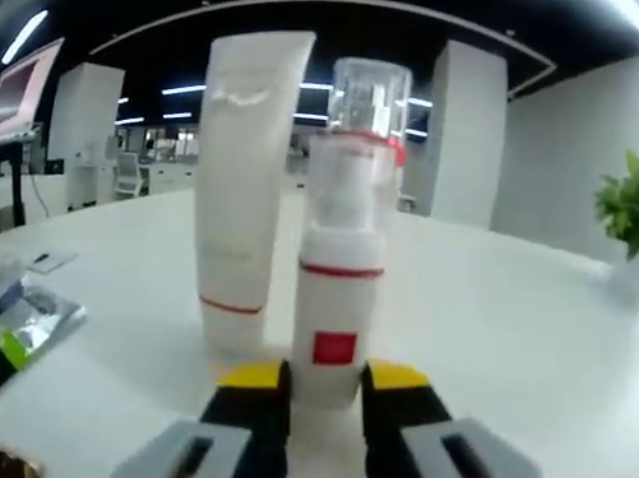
Question: Not the length, the width: how wide is the small white bottle at pixel [356, 159] in centimetres?
Answer: 2.7 cm.

Question: What's farther from the viewpoint: the tall white tube at pixel [257, 68] or the small white bottle at pixel [356, 159]?
Answer: The tall white tube.

